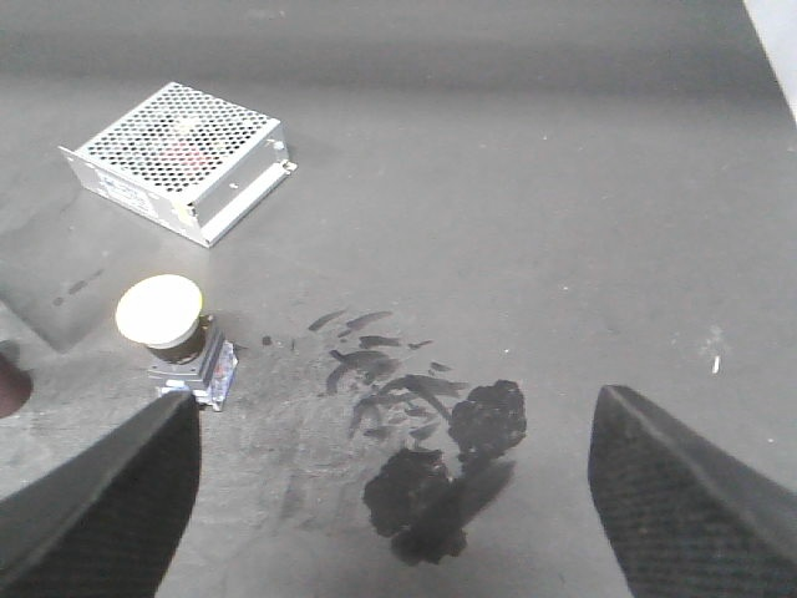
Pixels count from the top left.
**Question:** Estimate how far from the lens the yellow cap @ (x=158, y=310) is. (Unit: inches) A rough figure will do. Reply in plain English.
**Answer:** 12 inches.

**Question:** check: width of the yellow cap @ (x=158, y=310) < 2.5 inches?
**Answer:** Yes.

